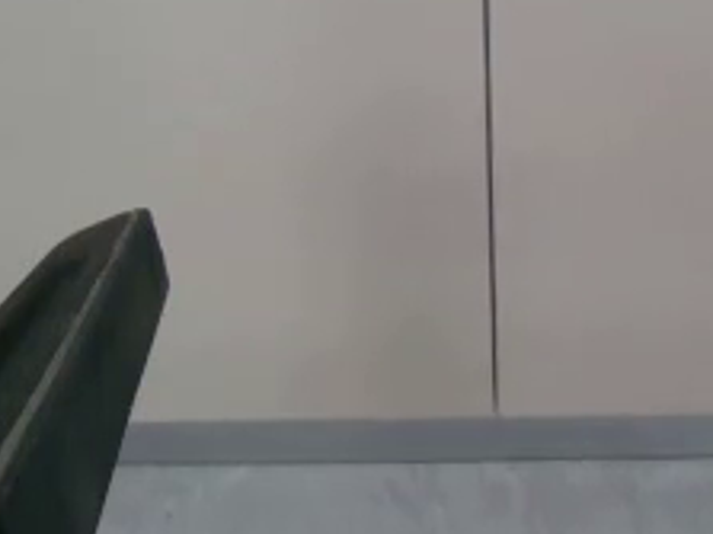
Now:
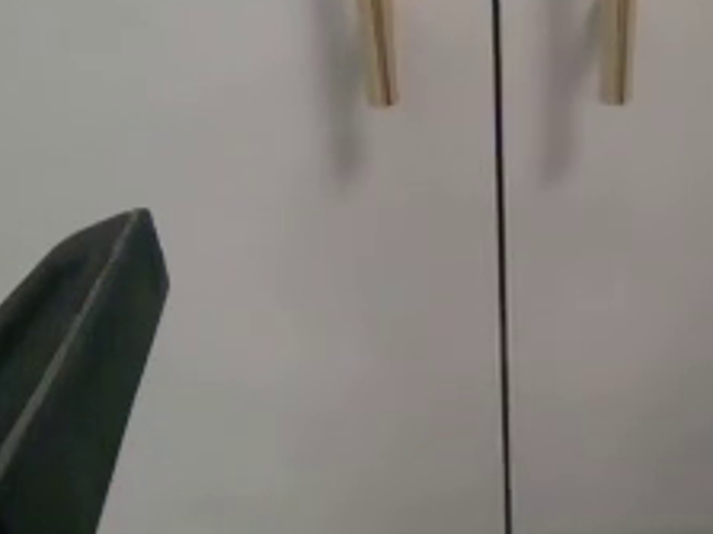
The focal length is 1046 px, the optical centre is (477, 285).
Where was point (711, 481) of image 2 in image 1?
[632, 187]
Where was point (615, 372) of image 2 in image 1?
[562, 92]
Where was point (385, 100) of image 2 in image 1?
out of view
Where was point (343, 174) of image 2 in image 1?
out of view
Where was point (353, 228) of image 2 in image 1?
out of view
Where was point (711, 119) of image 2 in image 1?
out of view
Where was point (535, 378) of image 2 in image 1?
[508, 97]
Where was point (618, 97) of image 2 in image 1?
out of view
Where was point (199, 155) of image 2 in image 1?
out of view
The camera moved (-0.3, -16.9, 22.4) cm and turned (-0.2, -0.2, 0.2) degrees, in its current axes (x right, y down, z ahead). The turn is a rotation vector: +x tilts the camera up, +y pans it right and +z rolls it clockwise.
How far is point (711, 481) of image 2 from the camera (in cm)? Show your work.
Same point in image 1: (632, 187)
Lens distortion: small
Without the rotation = (632, 187) rotated by (0.2, 0.2, -0.2) degrees = (635, 183)
Disparity in y = 183 - 481 = -298 px
Pixels from centre = 183 - 285 = -102 px
Depth = (focal length * move down - pixels from centre * move ahead) / disparity = (1046 * (-16.9) - (-102) * 22.4) / (-298) = (-17677.4 - (-2284.8)) / (-298) = -15392.6 / (-298) = 51.7 cm
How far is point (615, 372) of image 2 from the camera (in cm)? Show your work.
Same point in image 1: (562, 92)
Lens distortion: small
Without the rotation = (562, 92) rotated by (0.2, 0.2, -0.2) degrees = (565, 88)
Disparity in y = 88 - 372 = -284 px
Pixels from centre = 88 - 285 = -197 px
Depth = (focal length * move down - pixels from centre * move ahead) / disparity = (1046 * (-16.9) - (-197) * 22.4) / (-284) = (-17677.4 - (-4412.8)) / (-284) = -13264.6 / (-284) = 46.7 cm
